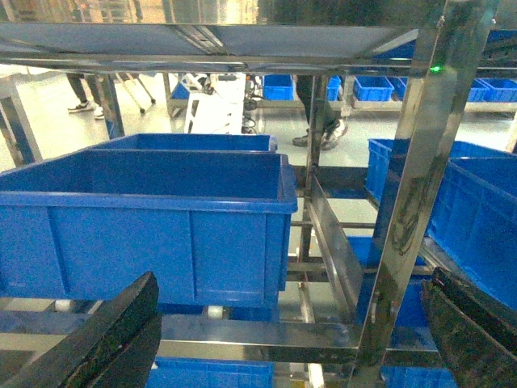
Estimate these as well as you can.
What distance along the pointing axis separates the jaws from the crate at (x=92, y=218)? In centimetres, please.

Approx. 28.6cm.

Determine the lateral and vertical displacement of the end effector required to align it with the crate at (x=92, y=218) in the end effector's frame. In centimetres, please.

23.7cm left, 16.7cm down.

